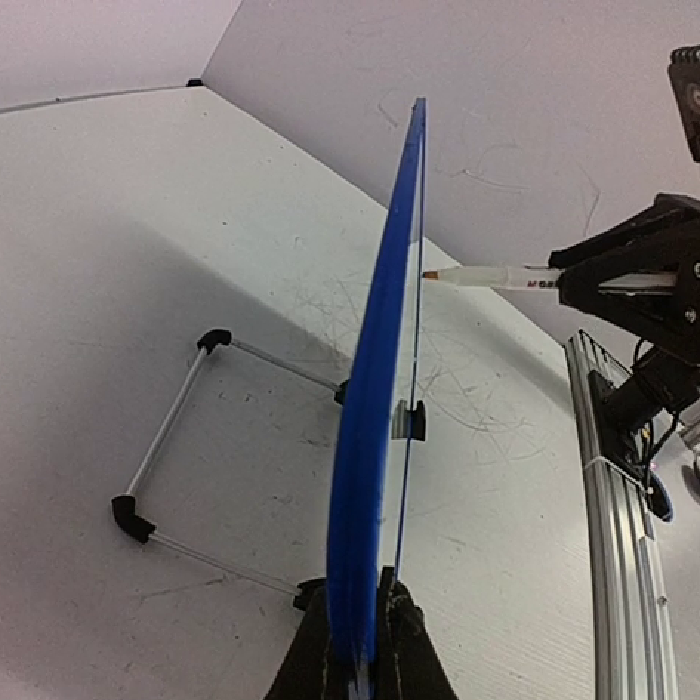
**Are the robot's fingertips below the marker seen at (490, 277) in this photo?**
yes

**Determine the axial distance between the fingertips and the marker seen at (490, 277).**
around 13.7 centimetres

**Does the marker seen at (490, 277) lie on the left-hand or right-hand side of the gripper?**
right

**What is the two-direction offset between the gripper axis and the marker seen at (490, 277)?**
right: 5.2 centimetres and up: 2.4 centimetres

